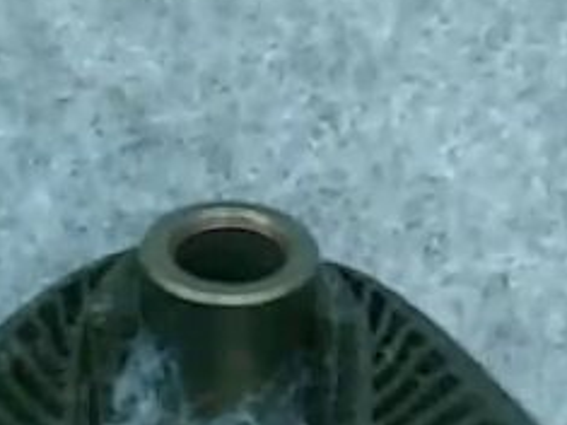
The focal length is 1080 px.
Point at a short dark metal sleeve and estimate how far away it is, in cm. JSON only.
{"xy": [215, 363], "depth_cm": 10.9}
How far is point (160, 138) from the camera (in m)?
0.144
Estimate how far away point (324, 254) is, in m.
0.142
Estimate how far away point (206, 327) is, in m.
0.107
